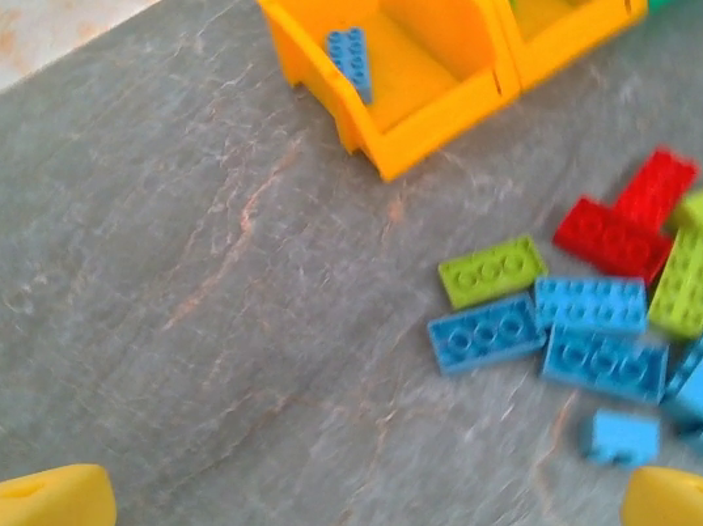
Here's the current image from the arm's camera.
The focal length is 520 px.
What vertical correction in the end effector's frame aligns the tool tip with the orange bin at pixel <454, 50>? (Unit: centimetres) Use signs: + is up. 7.3
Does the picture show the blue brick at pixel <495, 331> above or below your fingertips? Above
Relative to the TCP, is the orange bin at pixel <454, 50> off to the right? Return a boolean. True
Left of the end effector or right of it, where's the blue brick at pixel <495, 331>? right
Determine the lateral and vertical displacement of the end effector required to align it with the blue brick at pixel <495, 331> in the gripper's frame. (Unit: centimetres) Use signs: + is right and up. [7.8, -8.3]
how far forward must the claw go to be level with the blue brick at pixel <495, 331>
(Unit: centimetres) 20.7
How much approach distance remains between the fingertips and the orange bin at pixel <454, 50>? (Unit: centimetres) 36.9
